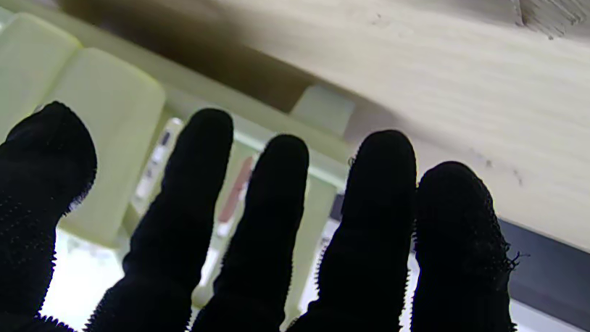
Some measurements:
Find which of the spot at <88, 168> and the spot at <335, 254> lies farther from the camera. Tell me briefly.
The spot at <335, 254>, I'd say.
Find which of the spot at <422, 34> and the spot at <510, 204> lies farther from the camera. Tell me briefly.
The spot at <510, 204>, I'd say.
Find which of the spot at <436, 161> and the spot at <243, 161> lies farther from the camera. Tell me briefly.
The spot at <436, 161>, I'd say.
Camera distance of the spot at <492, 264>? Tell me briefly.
Estimated at 10.8 cm.
